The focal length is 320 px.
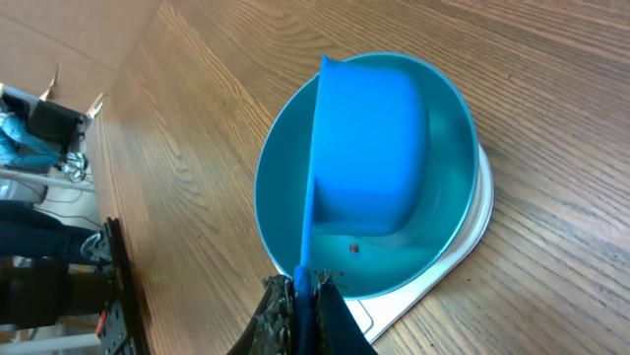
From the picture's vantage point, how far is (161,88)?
656 mm

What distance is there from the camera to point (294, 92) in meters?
0.414

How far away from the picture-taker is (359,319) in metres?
0.264

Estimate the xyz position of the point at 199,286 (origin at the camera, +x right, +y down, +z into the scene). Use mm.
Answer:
(-152, 148, 427)

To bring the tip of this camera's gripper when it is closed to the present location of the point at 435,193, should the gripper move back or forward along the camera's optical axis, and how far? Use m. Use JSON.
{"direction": "forward", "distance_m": 0.144}

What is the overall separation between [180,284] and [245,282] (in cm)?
13.3

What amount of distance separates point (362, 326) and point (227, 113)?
359 millimetres

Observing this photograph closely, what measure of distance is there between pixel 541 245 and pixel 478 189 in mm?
58

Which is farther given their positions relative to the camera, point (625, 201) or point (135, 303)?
point (135, 303)

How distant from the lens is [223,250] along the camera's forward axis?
416 mm

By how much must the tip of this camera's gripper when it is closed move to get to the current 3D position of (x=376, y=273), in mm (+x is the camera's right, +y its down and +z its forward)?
(47, 36, 137)

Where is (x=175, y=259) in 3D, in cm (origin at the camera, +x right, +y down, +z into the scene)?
(-20.3, 12.5, 47.3)

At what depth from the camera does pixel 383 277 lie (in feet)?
0.720

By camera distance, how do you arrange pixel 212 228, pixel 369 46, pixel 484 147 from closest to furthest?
1. pixel 484 147
2. pixel 369 46
3. pixel 212 228

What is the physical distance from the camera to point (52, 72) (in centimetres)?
78.2

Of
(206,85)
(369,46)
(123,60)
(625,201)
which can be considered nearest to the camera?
(625,201)

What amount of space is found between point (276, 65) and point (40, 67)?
688 millimetres

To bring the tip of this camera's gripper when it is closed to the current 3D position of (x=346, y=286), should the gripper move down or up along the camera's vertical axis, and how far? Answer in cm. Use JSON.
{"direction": "down", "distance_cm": 4.2}

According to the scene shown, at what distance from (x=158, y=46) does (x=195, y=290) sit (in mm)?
569

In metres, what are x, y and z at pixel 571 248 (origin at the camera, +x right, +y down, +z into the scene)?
(0.174, 0.048, 0.212)

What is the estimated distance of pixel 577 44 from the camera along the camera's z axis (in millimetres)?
240

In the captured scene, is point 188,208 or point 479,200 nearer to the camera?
point 479,200

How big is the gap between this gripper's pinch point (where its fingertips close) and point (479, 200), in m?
0.177

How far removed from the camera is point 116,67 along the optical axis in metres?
0.845

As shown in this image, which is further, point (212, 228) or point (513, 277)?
point (212, 228)

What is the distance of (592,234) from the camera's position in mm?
208

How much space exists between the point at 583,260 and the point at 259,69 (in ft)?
1.394
